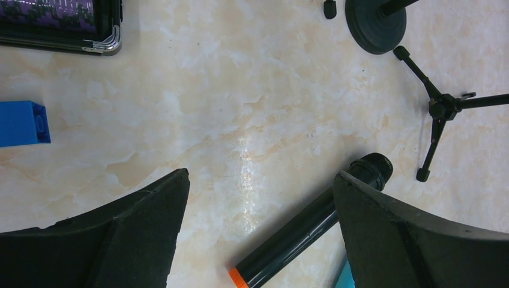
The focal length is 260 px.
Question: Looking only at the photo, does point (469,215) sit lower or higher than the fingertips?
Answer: lower

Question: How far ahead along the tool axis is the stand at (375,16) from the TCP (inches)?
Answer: about 11.3 inches

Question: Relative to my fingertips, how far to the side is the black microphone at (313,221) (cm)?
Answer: right: 6.3 centimetres

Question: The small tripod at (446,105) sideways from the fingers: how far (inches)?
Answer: right: 11.4 inches

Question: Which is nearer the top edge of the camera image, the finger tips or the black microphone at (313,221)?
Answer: the finger tips

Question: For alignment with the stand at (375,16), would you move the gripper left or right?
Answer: right

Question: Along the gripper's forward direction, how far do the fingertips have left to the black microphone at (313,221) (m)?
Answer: about 0.042 metres

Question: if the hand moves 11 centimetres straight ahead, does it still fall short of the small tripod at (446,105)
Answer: yes

